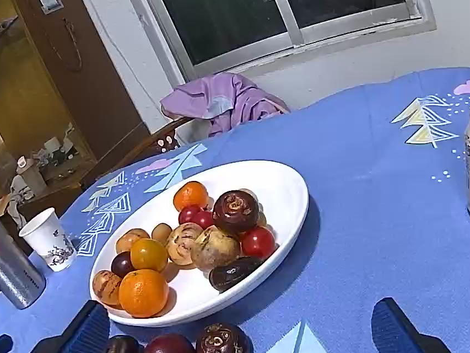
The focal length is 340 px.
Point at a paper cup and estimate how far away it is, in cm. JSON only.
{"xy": [48, 233], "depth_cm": 45.6}
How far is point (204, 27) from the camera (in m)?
1.420
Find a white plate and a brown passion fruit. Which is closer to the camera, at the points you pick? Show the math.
White plate: at (289, 185), depth ≈ 36.1 cm
Brown passion fruit: at (223, 348), depth ≈ 22.9 cm
Depths: 22.9 < 36.1
Closer: brown passion fruit
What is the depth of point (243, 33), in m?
1.400
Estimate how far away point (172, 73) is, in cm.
147.5
